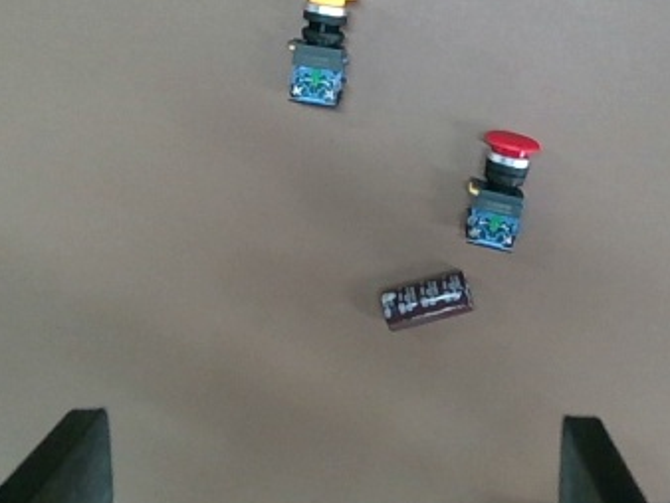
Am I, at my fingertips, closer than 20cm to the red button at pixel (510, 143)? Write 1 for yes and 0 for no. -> 0
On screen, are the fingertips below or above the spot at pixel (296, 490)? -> above
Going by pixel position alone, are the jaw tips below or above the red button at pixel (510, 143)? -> below
